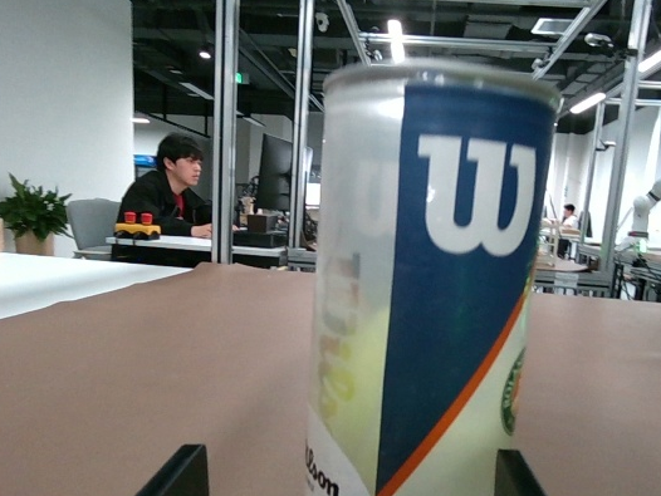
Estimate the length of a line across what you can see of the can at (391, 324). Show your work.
Actual size ≈ 6.6 cm
Edge pixels: (315, 321), (524, 331)
Size in pixels = √((524 − 315)² + (331 − 321)²) = 209 px
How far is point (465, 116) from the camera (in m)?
0.13
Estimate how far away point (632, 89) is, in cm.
174.9
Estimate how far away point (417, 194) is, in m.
0.13
